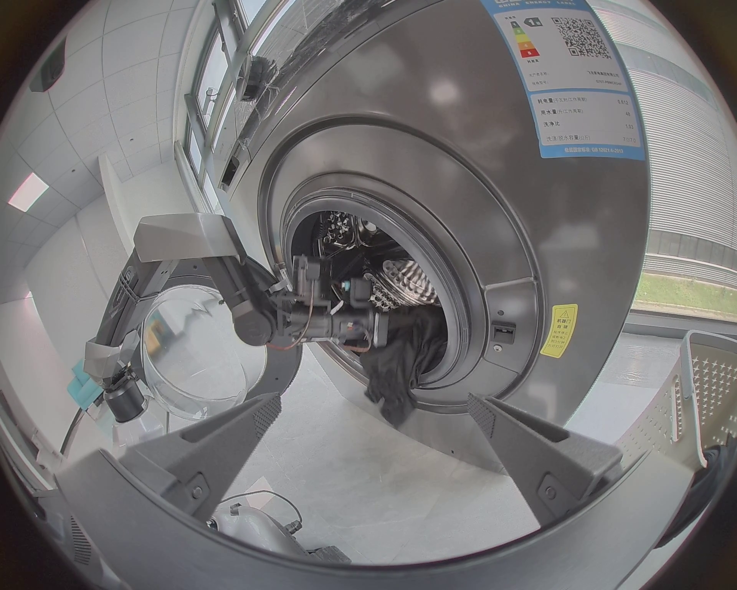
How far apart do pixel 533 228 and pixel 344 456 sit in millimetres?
688

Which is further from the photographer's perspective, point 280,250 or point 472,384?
point 280,250

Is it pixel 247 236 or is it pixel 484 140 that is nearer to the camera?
pixel 484 140

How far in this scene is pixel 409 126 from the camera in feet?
0.356

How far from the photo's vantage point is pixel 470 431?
10.99 inches

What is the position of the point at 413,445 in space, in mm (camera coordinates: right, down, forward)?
(128, 425, 474)

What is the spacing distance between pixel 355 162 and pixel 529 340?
216mm

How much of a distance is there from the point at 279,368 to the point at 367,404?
0.274 meters

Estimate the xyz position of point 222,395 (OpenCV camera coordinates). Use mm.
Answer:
(-372, 256, 404)

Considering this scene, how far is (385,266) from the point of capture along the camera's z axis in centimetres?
60.8

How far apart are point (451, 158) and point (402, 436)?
64.6cm

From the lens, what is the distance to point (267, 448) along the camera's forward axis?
1.883 ft

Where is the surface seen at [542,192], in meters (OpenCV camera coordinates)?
(0.100, -0.060, 0.084)

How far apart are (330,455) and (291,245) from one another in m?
0.617

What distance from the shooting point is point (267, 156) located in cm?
20.8

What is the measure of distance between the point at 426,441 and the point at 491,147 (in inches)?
23.07

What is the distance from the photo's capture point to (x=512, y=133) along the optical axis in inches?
3.00

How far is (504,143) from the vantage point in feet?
0.270

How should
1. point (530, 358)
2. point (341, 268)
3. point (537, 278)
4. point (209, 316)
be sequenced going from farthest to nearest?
1. point (341, 268)
2. point (209, 316)
3. point (530, 358)
4. point (537, 278)

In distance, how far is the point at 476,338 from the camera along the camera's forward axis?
0.184 m

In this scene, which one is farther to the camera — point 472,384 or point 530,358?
point 472,384

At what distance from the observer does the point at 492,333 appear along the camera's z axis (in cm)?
16.7

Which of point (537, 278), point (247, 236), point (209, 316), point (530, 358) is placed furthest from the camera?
point (247, 236)
